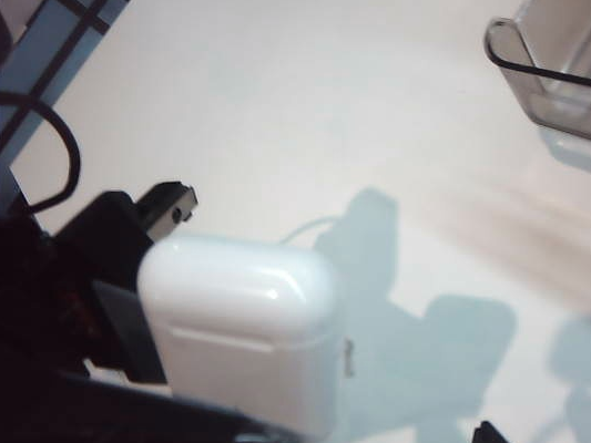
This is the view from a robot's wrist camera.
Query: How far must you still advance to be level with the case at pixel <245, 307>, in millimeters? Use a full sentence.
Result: The approach-axis offset between the TCP and the case at pixel <245, 307> is 12 millimeters.
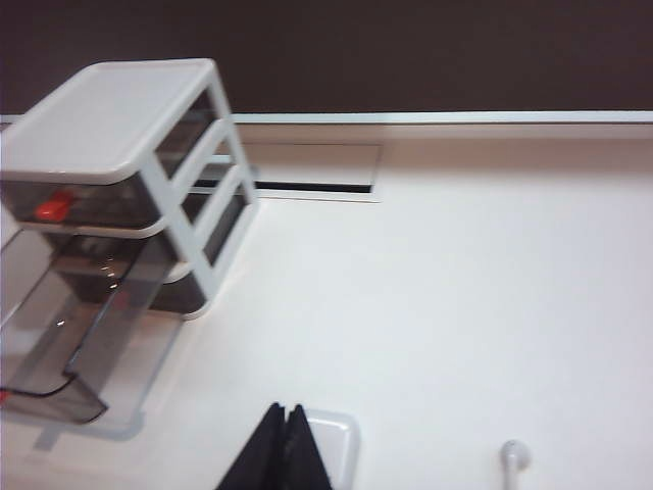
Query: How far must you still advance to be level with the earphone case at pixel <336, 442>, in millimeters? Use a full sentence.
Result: The approach-axis offset between the TCP and the earphone case at pixel <336, 442> is 132 millimeters.
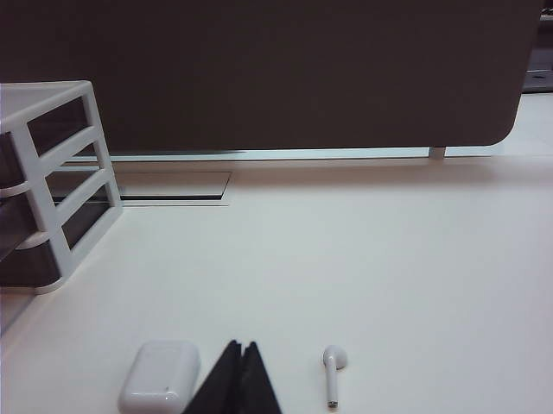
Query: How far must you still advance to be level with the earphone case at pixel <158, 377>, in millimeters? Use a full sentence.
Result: The approach-axis offset between the TCP and the earphone case at pixel <158, 377> is 94 millimeters.
